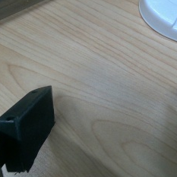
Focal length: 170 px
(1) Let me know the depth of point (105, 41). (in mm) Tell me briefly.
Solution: Along the camera's viewing axis, point (105, 41) is 130 millimetres out.
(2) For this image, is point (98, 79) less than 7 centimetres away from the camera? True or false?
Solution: false
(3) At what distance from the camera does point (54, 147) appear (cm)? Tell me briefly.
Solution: Point (54, 147) has a depth from the camera of 9.6 centimetres.
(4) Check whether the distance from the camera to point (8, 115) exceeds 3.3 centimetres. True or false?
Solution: true
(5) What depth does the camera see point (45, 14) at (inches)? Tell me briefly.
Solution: The distance from the camera to point (45, 14) is 5.9 inches.
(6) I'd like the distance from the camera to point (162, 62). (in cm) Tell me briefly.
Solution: The estimated depth of point (162, 62) from the camera is 11.7 centimetres.
